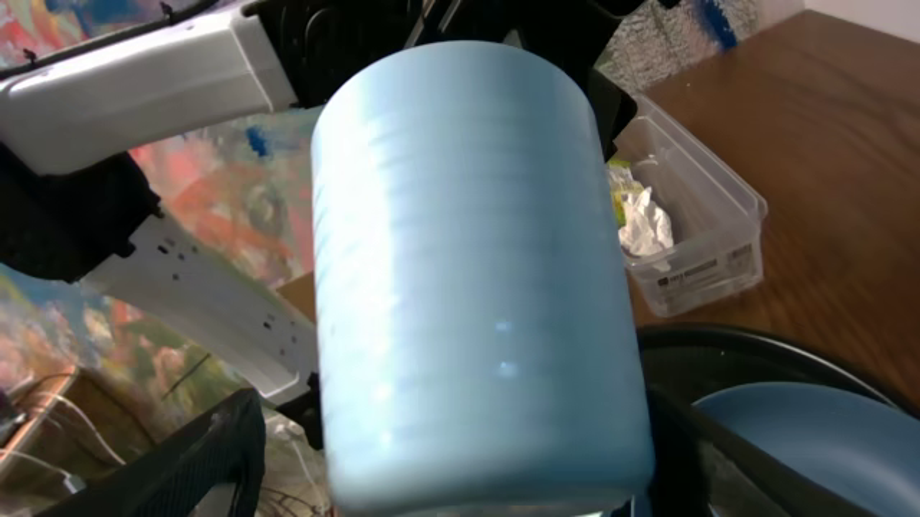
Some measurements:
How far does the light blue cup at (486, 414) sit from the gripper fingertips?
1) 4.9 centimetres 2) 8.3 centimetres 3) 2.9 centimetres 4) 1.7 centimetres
3) 2.9 centimetres
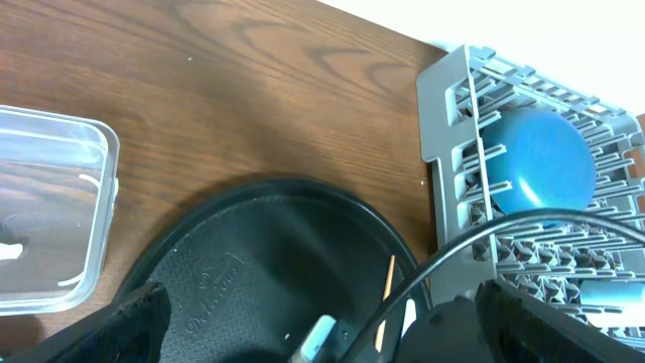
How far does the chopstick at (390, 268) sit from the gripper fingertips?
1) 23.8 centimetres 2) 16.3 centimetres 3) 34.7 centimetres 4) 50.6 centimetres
3) 34.7 centimetres
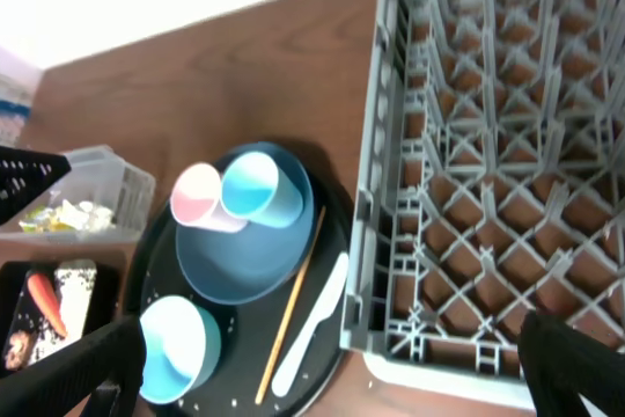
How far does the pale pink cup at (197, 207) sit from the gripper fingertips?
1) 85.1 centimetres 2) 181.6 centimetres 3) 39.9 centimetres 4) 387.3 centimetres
3) 39.9 centimetres
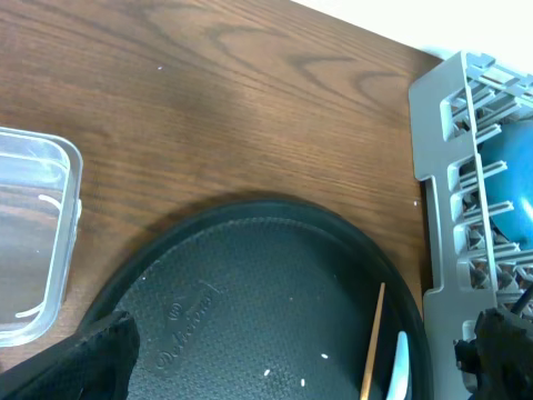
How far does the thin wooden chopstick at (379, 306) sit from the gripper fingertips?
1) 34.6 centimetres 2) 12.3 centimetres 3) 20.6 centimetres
1) 34.6 centimetres
